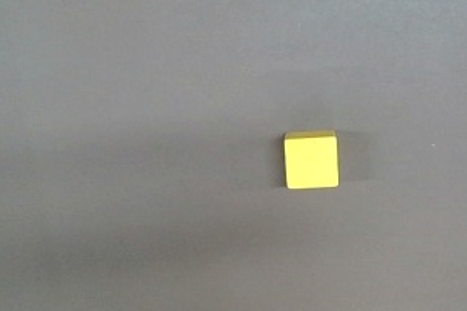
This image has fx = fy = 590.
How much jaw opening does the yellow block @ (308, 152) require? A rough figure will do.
5 centimetres
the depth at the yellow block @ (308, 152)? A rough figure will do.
56 centimetres
